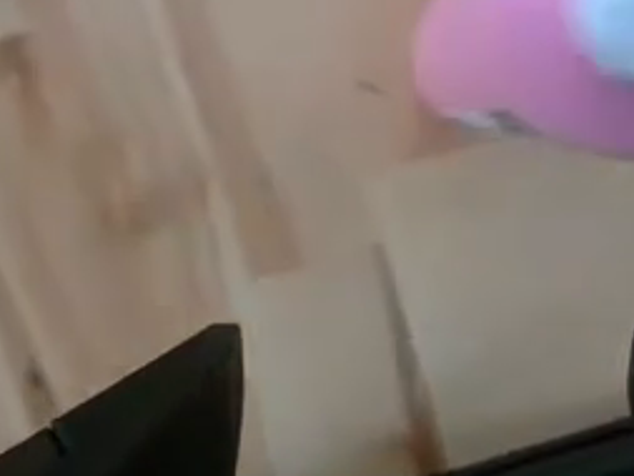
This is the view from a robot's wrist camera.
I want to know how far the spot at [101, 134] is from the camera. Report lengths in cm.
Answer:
26.3 cm.
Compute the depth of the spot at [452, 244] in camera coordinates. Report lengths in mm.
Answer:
266 mm.
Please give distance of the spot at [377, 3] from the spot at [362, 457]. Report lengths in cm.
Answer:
15.0 cm.
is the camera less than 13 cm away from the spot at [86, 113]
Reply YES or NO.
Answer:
NO.
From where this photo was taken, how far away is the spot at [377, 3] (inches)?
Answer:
10.0 in.
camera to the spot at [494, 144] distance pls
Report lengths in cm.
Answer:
26.1 cm.
